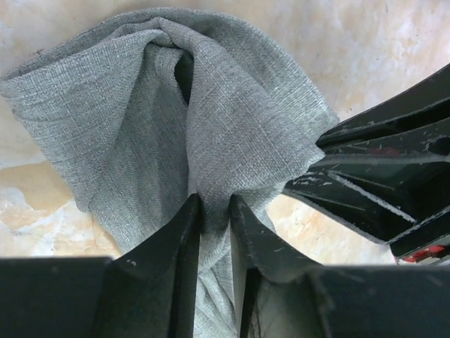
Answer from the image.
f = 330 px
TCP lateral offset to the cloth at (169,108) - Left: 23 millimeters
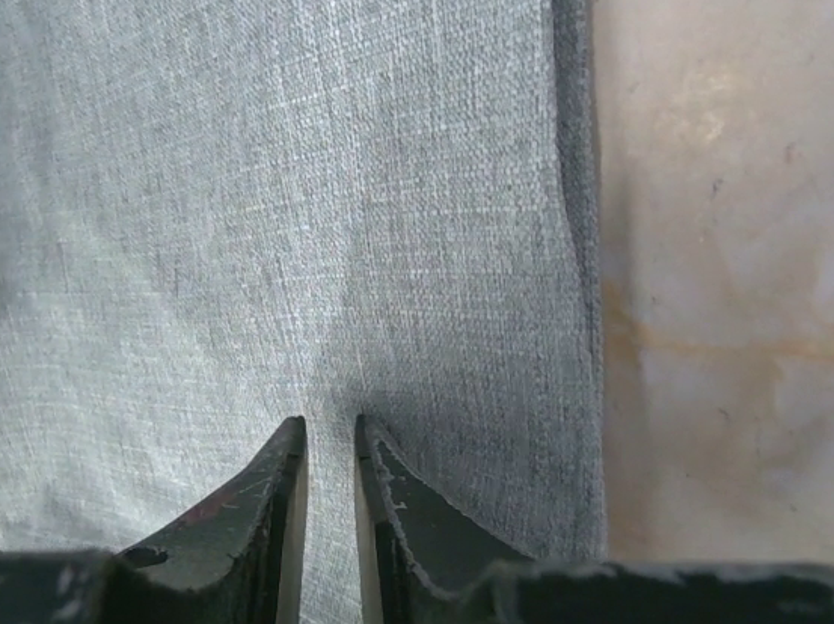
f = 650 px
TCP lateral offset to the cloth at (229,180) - Left: 24 millimeters
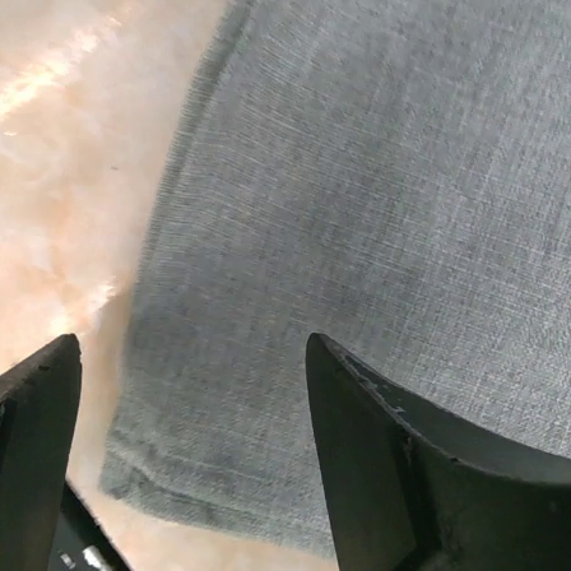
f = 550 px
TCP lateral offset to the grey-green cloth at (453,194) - Right: 72 millimeters
